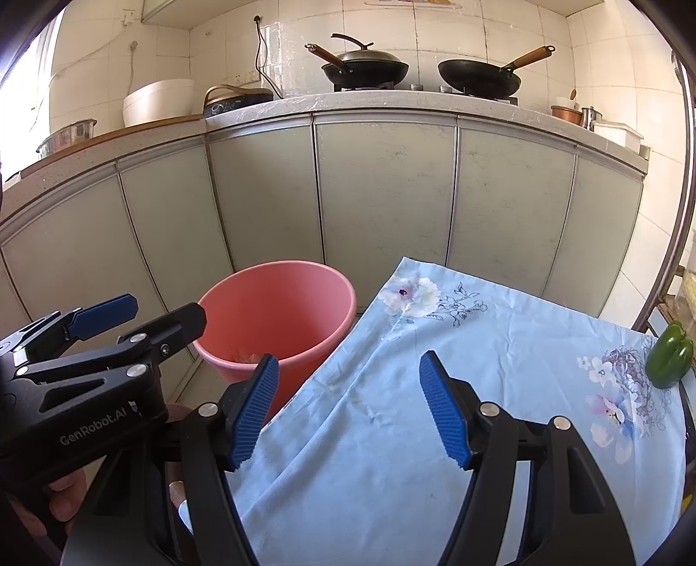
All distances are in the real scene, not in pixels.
Straight-line distance, the spot at pixel (202, 299) to the spot at pixel (326, 328): 211 mm.
A straight line from the spot at pixel (287, 163) to the spot at pixel (483, 224) would be 609 mm long.
The spot at pixel (392, 98) lies at roughly 555 mm from the camera.
Comparing the spot at pixel (287, 163) and the spot at pixel (257, 426), the smaller distance from the camera belongs to the spot at pixel (257, 426).
For the spot at pixel (468, 147) versus the spot at pixel (202, 299), the deeper object is the spot at pixel (468, 147).
The spot at pixel (483, 224) is at a depth of 710 mm.
